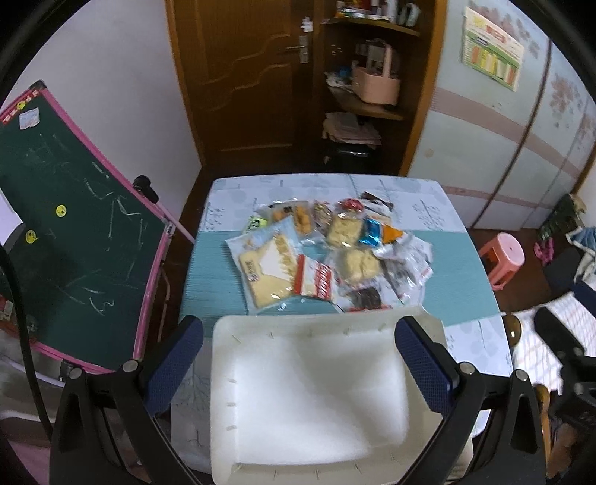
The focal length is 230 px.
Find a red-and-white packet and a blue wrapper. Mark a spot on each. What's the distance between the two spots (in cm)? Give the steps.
Red-and-white packet: at (315, 278), depth ≈ 35.8 cm
Blue wrapper: at (371, 236), depth ≈ 40.8 cm
Gap across the image ≈ 13.0 cm
Depth gap = 40.8 - 35.8 = 5.0 cm
Distance = sqrt(gap across the image^2 + depth gap^2) = sqrt(13.0^2 + 5.0^2) = 13.9 cm
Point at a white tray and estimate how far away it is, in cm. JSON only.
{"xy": [317, 400], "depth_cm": 28.4}
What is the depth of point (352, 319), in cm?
29.3
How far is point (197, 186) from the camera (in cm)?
147.7
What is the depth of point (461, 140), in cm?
77.6
